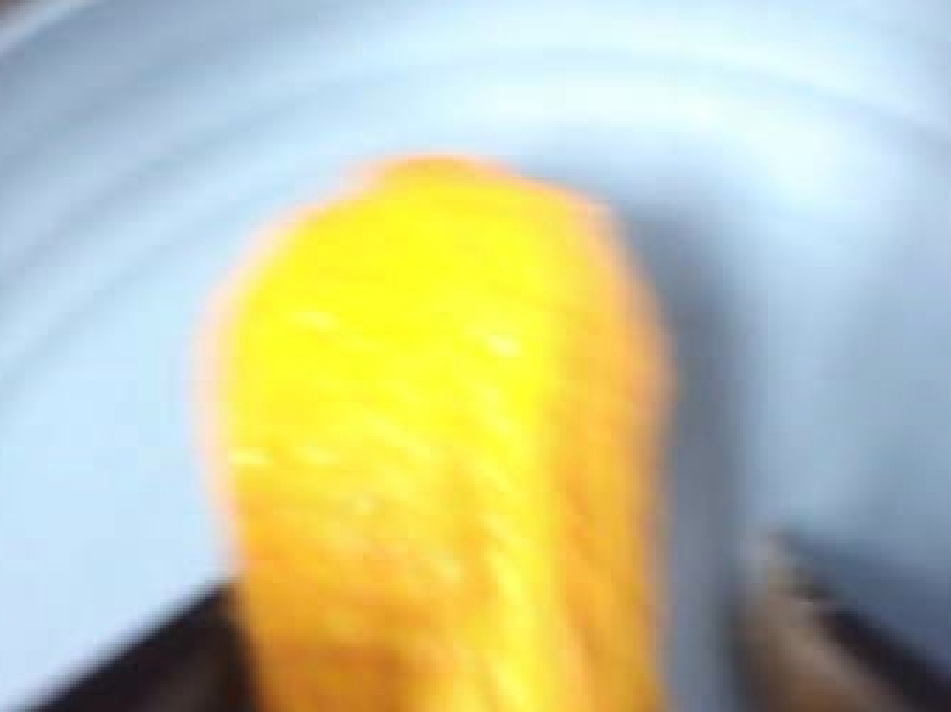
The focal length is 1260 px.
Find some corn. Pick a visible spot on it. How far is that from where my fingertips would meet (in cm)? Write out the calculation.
Where the fingertips would meet: pixel (519, 598), depth ≈ 13.4 cm
Corn: pixel (440, 586), depth ≈ 10.4 cm
Ahead = object depth − fingertip depth = 10.4 − 13.4 = -3.0 cm
Right of the fingertips ≈ -0.6 cm
Down from the fingertips ≈ -0.7 cm
Straight-line distance = √(ahead² + right² + down²) = √((-3.0)² + (-0.6)² + (-0.7)²) = 3.1 cm
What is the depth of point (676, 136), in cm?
14.5
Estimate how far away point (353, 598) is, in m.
0.106
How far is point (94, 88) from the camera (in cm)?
14.0
